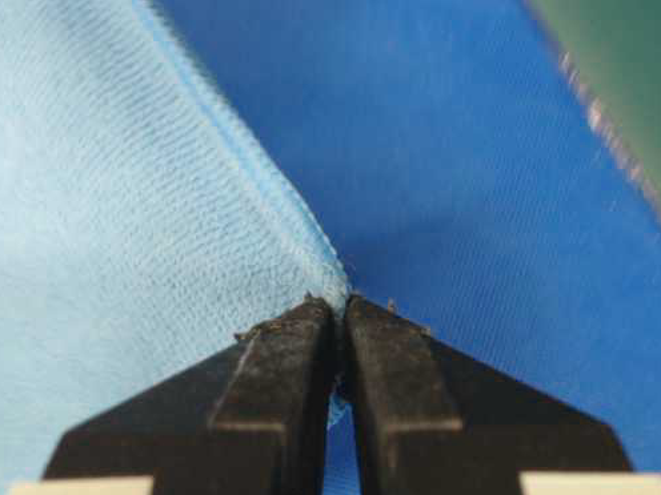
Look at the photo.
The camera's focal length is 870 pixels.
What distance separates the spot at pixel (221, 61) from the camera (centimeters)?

About 26.8 centimeters.

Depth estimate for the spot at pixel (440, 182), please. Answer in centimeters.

About 25.8 centimeters.

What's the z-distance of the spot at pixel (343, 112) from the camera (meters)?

About 0.264 meters.

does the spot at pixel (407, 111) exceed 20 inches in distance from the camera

No.

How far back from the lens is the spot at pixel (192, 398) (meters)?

About 0.098 meters.

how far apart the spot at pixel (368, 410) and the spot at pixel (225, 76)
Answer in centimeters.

About 17.8 centimeters.

